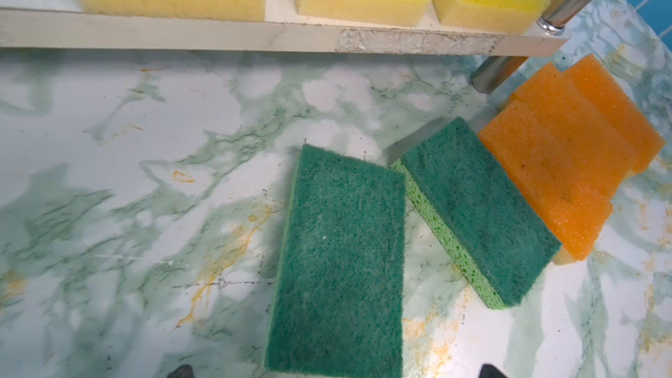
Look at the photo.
Would the orange sponge at x=589, y=76 need a longer hook than the green sponge at x=335, y=333 to pull it in to the camera?
(A) yes
(B) no
(A) yes
The gripper is over the green sponge at x=335, y=333 and must go to the orange sponge at x=589, y=76. Which way across the image should it move, right or left?
(A) right
(B) left
(A) right
For which would a laser rangefinder at the camera measure a shorter light flight time: the green sponge at x=335, y=333 or the orange sponge at x=589, y=76?
(A) the green sponge
(B) the orange sponge
(A) the green sponge
If this shot were displayed mirrored, like a selfie preview, is the orange sponge at x=589, y=76 on the right or left of the green sponge at x=335, y=333?
(A) right
(B) left
(B) left
